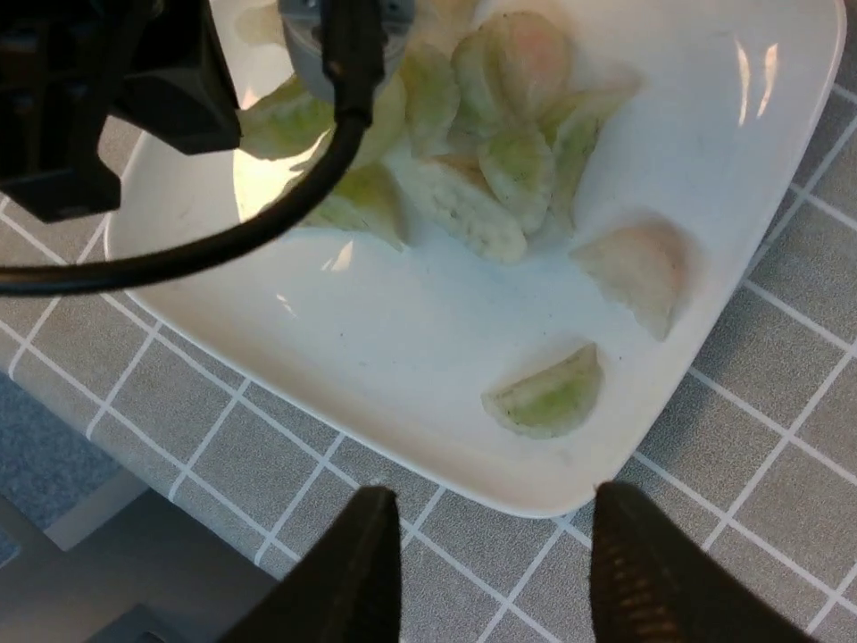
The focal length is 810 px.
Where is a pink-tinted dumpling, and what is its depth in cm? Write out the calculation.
Location: (632, 268)
Opposite edges: (607, 232), (685, 299)
Span in the image = √((685 − 607)² + (299 − 232)²) = 103 px
True span ≈ 3.9 cm
Distance = focal length × true span ÷ span in the image = 810 × 3.9 ÷ 103 = 30.7 cm
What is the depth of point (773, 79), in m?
0.30
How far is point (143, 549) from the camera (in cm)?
61.0
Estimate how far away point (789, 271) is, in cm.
31.5
